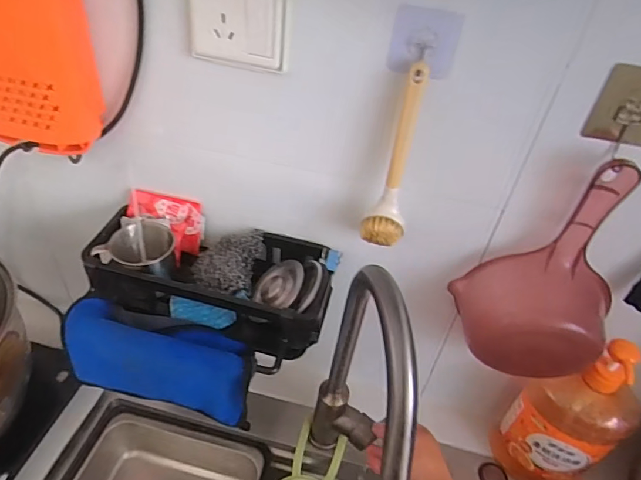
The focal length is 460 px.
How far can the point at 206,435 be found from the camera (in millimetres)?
677

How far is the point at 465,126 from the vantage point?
0.469m

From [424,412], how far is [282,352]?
0.396 m

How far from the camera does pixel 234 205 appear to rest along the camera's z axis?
0.573 metres

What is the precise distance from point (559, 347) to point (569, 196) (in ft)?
0.499

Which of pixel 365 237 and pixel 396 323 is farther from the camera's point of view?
pixel 365 237

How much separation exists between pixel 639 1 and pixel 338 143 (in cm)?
26.7

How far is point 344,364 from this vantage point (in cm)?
54.6

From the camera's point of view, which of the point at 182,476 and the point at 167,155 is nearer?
the point at 167,155

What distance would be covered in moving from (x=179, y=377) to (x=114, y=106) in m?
0.311

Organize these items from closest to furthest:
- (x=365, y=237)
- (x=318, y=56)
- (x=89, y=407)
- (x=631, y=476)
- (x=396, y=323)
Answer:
(x=396, y=323), (x=318, y=56), (x=365, y=237), (x=631, y=476), (x=89, y=407)

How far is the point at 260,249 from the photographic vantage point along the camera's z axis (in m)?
0.574

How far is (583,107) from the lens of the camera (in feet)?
1.330

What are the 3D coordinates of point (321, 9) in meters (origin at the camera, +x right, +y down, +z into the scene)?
(0.001, -0.203, 0.404)

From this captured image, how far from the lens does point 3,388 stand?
0.533m

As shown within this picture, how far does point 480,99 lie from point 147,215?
0.409m

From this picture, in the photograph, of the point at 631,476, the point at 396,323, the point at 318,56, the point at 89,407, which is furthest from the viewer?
the point at 89,407

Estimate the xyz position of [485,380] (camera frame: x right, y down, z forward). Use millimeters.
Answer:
(257, 219, 723)

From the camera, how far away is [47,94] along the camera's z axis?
0.441 metres

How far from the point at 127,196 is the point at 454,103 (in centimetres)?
40.8

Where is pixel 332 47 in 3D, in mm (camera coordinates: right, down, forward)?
(11, -177, 422)

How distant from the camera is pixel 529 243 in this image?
491 millimetres
